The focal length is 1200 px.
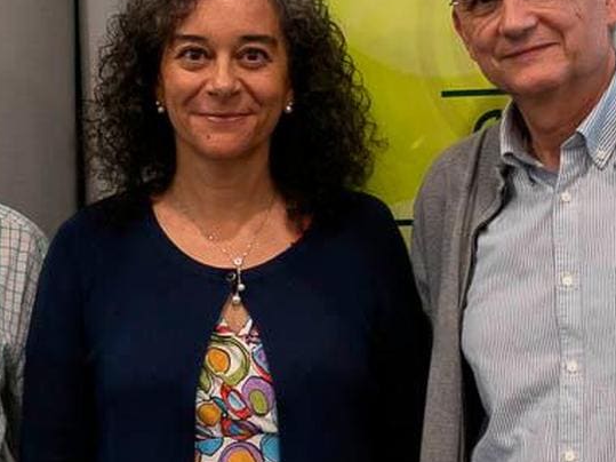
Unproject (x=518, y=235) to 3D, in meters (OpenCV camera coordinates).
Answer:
(0.26, 0.01, 1.49)

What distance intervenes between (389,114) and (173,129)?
0.35 meters

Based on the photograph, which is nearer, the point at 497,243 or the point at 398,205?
the point at 497,243

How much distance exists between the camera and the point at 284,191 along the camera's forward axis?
5.53 ft

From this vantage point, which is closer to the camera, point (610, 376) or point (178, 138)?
point (610, 376)

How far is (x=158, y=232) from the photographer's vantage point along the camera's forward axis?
5.28 ft

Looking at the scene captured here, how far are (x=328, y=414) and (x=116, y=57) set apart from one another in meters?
0.59

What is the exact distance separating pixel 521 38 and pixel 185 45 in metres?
0.44

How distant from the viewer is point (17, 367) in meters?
1.63

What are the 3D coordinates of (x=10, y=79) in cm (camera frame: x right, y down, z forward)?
(-47, -24, 189)

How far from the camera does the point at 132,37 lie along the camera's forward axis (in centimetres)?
166

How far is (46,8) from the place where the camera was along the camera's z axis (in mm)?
1904

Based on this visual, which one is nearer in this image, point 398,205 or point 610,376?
point 610,376

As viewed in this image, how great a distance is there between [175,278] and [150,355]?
112mm

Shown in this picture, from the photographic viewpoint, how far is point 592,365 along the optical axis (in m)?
1.39

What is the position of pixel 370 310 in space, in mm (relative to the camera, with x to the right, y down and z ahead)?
(82, 105, 1589)

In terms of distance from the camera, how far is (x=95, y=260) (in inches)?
62.2

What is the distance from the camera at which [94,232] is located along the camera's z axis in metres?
1.61

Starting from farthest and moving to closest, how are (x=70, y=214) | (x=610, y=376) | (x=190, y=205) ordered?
1. (x=70, y=214)
2. (x=190, y=205)
3. (x=610, y=376)

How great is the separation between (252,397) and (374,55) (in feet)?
2.03

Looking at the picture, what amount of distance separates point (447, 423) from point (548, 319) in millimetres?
184

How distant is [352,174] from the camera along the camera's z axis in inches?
67.8

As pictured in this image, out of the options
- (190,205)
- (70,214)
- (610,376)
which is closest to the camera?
(610,376)
